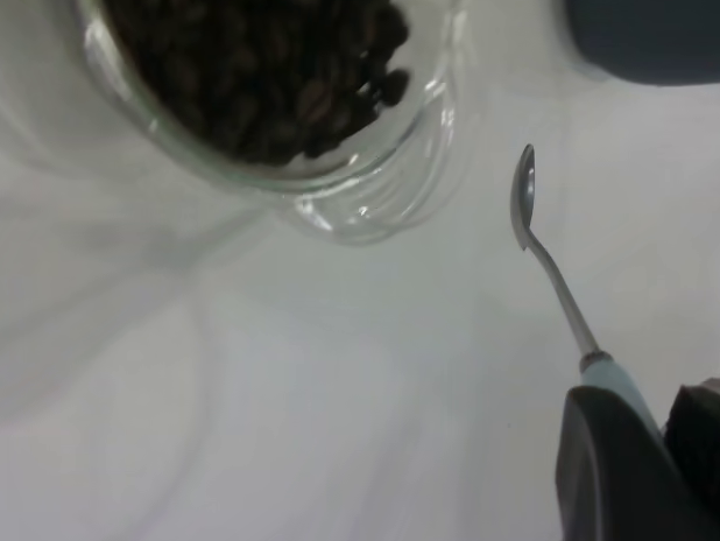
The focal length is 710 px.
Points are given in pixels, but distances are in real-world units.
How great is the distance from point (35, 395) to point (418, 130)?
0.166 meters

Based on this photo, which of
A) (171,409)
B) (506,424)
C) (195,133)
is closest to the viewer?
(195,133)

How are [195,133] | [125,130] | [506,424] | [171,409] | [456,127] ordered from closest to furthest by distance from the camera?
[195,133] < [125,130] < [171,409] < [456,127] < [506,424]

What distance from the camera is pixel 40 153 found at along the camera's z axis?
0.190 metres

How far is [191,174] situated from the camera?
0.220 metres

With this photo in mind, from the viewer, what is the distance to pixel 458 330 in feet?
1.082

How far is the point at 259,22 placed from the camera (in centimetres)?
14.0

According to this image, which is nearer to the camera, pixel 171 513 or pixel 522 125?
pixel 171 513

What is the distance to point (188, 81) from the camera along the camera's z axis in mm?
131

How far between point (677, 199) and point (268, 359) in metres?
0.313

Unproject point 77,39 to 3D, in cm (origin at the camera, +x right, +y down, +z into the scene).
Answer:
(-7.4, -6.1, 19.1)

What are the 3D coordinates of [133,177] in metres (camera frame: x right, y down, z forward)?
(-0.065, -0.027, 0.208)

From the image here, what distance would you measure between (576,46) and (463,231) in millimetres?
108

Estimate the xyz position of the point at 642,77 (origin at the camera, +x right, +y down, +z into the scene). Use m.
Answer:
(0.121, -0.083, 0.309)

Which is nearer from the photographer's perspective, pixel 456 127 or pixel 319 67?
pixel 319 67

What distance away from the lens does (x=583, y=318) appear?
405mm

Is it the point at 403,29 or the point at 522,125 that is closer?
the point at 403,29

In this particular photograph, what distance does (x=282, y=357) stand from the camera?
261mm

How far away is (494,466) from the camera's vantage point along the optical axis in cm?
37.7

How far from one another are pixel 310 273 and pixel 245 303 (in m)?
0.029

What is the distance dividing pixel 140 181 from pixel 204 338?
5.7 centimetres

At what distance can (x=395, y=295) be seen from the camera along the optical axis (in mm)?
295

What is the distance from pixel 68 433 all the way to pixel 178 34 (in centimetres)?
13.4
